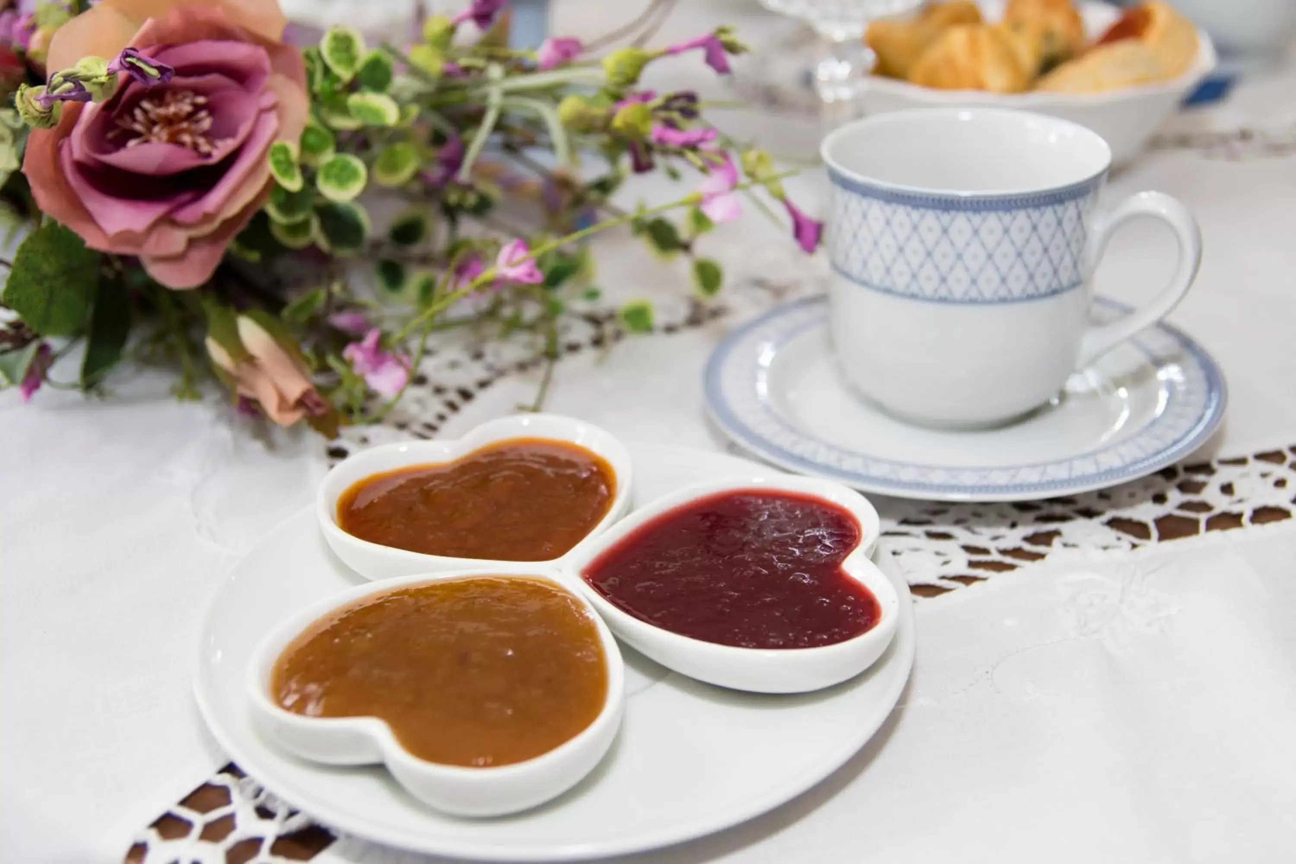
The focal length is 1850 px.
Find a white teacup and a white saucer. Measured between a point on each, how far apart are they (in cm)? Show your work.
White teacup: pixel (975, 261), depth ≈ 53.8 cm
White saucer: pixel (962, 465), depth ≈ 54.8 cm
Gap in the image plane ≈ 6.0 cm
Depth gap = 54.8 - 53.8 = 1.0 cm
Straight-line distance = √(gap in the image plane² + depth gap²) = √(6.0² + 1.0²) = 6.1 cm
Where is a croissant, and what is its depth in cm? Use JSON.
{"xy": [1106, 69], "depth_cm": 72.0}
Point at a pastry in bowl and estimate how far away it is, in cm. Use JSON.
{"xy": [972, 61], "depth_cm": 72.4}
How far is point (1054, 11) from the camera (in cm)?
76.6
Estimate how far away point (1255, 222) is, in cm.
71.6
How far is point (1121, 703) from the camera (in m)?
0.47
